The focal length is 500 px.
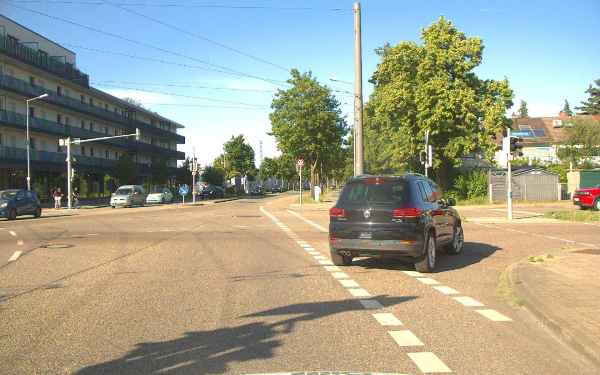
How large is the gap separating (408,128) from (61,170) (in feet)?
123

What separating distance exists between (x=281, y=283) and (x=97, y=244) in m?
6.84

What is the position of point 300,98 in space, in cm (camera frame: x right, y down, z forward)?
(-43, -809, 4962)

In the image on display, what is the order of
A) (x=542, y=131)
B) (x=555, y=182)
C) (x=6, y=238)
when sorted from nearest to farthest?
(x=6, y=238)
(x=555, y=182)
(x=542, y=131)

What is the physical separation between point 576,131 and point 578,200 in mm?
20653

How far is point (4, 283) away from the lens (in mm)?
7614

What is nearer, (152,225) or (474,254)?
(474,254)

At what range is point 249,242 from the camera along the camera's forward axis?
13.2 metres

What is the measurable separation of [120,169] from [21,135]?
1107 centimetres

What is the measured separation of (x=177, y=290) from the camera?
23.6 feet

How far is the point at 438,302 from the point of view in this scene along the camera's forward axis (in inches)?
256

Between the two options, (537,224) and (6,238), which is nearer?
(6,238)

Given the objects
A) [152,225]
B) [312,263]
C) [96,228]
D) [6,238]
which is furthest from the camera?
[152,225]

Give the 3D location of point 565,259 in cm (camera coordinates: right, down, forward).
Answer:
(467, 129, 906)

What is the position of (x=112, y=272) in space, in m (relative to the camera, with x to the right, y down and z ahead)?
(-3.29, 1.44, 8.61)

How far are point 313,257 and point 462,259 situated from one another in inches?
118

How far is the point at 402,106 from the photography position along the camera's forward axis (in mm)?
30083

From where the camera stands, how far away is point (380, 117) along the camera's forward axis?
33.1 m

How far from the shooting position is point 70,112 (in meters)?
55.3

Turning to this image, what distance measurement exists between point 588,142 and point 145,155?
6175 centimetres

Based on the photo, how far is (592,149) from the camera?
139 ft

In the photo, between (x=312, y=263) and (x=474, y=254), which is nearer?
(x=312, y=263)

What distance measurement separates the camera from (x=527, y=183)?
3006 cm
